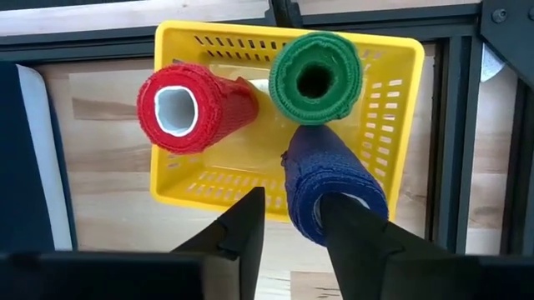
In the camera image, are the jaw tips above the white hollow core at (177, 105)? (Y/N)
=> N.
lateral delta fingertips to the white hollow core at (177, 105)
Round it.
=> Laterally, the white hollow core at (177, 105) lies away from the gripper tips by 5cm to the left.
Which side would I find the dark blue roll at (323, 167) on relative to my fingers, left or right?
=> Aligning the TCP with the dark blue roll at (323, 167) requires a shift to the right.
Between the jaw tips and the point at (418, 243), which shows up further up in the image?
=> In the image, the jaw tips appear further up.
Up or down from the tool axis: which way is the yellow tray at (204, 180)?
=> In the gripper frame, the vertical direction toward the yellow tray at (204, 180) is down.
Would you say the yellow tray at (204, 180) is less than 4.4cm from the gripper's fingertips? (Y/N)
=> N
